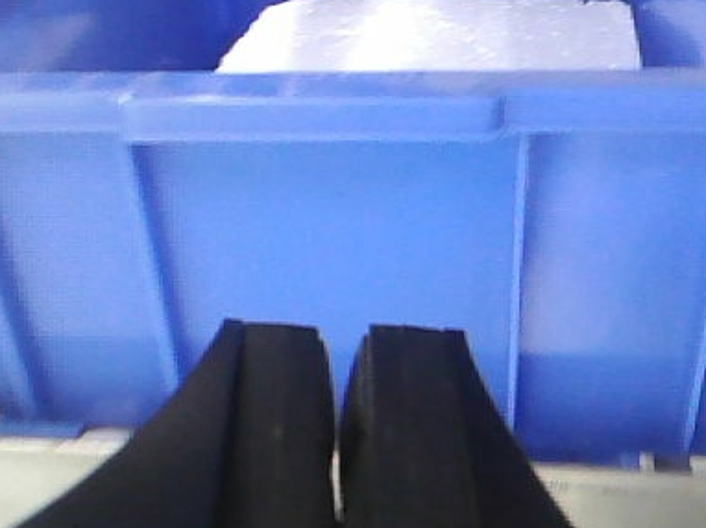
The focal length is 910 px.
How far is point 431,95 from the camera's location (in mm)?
279

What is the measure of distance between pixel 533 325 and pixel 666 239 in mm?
58

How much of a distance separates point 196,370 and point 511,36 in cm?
48.0

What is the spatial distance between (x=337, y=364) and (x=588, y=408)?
101 mm

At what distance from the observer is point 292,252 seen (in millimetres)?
337

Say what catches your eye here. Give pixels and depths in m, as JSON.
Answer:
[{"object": "blue crate", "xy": [353, 156], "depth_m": 0.308}]

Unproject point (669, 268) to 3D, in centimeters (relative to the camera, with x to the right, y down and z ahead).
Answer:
(11.2, 0.1, 33.0)

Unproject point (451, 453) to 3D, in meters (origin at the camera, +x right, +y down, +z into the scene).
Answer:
(0.010, 0.019, 0.094)

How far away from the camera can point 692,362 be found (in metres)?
0.353

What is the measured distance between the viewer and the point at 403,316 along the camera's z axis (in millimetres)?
352

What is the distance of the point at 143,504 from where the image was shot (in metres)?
0.081

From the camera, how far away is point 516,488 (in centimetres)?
9.0

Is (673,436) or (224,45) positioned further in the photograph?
(224,45)

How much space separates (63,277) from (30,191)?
0.041 meters

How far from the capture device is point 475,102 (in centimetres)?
27.7

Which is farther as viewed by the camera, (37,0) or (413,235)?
(37,0)

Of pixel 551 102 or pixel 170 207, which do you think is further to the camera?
pixel 170 207

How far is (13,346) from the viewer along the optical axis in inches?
14.75
